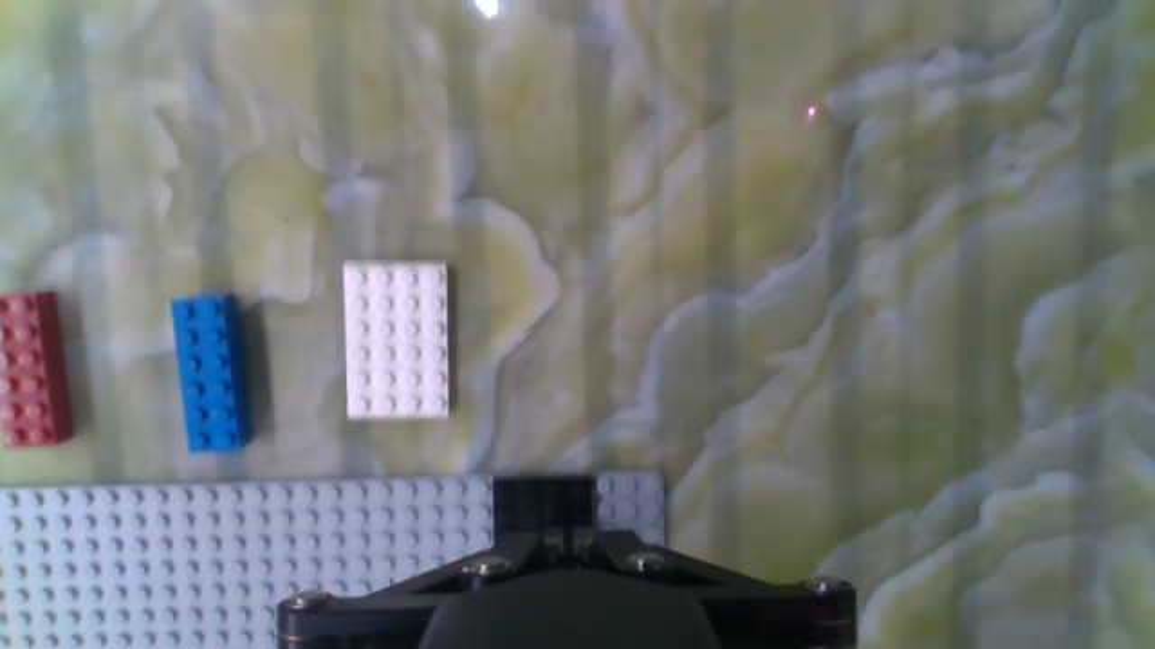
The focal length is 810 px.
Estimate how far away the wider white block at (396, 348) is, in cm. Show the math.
True span: about 4.9 cm
Edges: (395, 261), (398, 416)
Apparent span = sqrt((398 - 395)^2 + (416 - 261)^2) = 155 px
Depth = focal length * true span / apparent span = 810 * 4.9 / 155 = 25.6 cm
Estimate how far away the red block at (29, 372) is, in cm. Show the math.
True span: about 4.7 cm
Edges: (20, 293), (38, 446)
Apparent span = sqrt((38 - 20)^2 + (446 - 293)^2) = 154 px
Depth = focal length * true span / apparent span = 810 * 4.7 / 154 = 24.7 cm
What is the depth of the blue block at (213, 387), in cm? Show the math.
True span: about 4.8 cm
Edges: (203, 296), (221, 452)
Apparent span = sqrt((221 - 203)^2 + (452 - 296)^2) = 157 px
Depth = focal length * true span / apparent span = 810 * 4.8 / 157 = 24.8 cm
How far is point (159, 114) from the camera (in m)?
0.252
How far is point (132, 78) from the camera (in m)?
0.251
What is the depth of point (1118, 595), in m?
0.274
